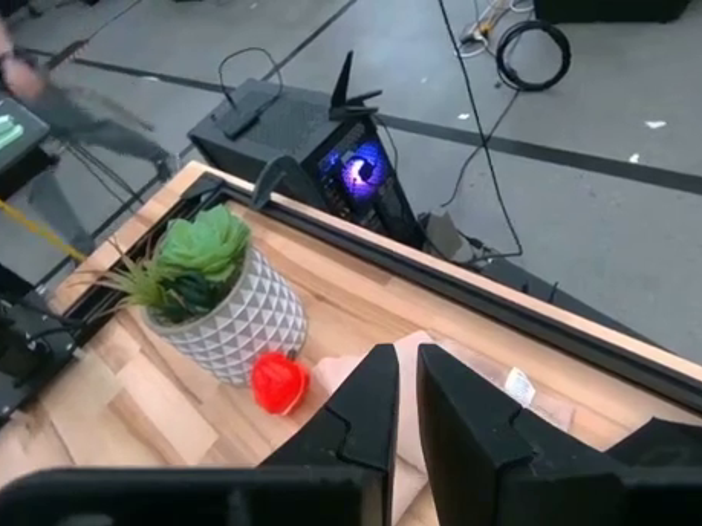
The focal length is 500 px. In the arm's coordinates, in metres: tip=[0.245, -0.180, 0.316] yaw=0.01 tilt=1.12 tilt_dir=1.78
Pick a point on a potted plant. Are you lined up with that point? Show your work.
Potted plant: pixel (221, 306)
Where the gripper would land if it went straight down: below the image
Gap right in the image ≈ -0.233 m
Gap up in the image ≈ 0.229 m
Image right, in the arm's axes = (cos(yaw), sin(yaw)) = (cos(0.01), sin(0.01)) = (1.000, 0.010)
Image up, in the arm's axes = (-sin(yaw), cos(yaw)) = (-0.010, 1.000)
Move = gap right · image right + gap up · image up = -0.233 · (1.000, 0.010) + 0.229 · (-0.010, 1.000) = (-0.235, 0.227) m
Target = tip + move = (0.245, -0.180) + (-0.235, 0.227) = (0.010, 0.047) m
Length of the move = √((-0.235)² + 0.227²) = 0.327 m
Lined up (within 0.02 m)? 0.327 ≥ 0.02, so no
